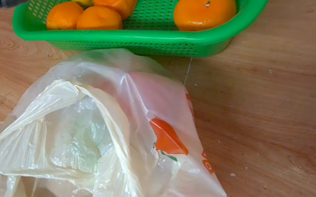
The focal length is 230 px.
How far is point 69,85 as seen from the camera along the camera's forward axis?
0.216 metres

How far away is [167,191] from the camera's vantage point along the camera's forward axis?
21.5cm

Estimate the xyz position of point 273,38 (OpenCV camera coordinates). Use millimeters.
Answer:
(137, -73, 348)

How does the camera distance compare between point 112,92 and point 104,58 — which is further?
point 104,58

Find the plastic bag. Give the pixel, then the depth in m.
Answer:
(87, 154), 0.239 m

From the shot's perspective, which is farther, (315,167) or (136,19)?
(136,19)

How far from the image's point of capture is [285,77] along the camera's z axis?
0.328m

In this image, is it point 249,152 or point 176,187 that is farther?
point 249,152

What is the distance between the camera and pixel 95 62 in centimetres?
25.9

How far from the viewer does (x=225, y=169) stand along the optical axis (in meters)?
0.303

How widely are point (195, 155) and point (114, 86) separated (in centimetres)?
9.5

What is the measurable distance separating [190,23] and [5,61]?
407 millimetres

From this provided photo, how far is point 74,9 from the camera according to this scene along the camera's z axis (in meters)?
0.371

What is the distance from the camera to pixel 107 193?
0.221 metres

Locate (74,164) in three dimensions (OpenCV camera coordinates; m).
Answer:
(-0.089, 0.066, 0.236)

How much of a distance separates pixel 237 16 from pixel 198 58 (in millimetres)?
105

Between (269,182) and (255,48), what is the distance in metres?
0.154

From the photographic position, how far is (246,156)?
0.304 metres
